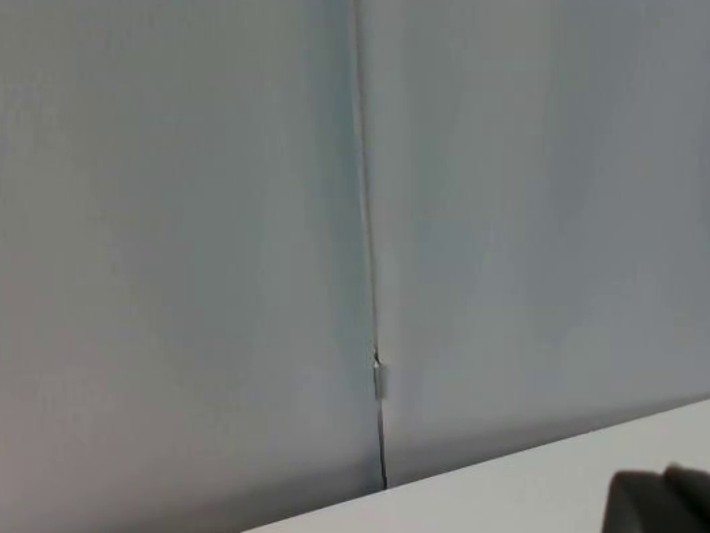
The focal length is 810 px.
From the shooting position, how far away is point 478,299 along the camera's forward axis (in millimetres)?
571

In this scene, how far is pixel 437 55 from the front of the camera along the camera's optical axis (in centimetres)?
46.9

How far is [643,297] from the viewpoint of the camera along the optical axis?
606mm

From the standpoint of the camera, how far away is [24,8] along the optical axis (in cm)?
40.9

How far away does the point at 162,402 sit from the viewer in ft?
1.826

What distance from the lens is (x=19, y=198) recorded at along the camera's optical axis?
0.457 metres

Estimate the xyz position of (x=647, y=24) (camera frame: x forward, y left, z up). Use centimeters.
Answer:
(49.0, -17.2, 14.1)

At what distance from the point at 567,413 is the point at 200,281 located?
0.325 metres

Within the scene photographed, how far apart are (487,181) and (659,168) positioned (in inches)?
4.74

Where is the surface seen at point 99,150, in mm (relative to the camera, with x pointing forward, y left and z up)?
(453, 140, 64)

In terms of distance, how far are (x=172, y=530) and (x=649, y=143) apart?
44.7 cm

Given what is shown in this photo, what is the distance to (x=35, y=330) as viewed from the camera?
1.653 ft

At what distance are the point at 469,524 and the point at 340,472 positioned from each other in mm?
107

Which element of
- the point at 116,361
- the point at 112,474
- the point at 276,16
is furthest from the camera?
the point at 112,474

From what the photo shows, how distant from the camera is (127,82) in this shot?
0.438m

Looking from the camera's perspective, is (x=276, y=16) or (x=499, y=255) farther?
(x=499, y=255)

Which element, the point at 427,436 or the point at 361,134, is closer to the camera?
the point at 361,134

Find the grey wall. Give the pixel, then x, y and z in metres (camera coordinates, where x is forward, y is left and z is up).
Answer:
(168,231), at (0.488, 0.111, 0.021)
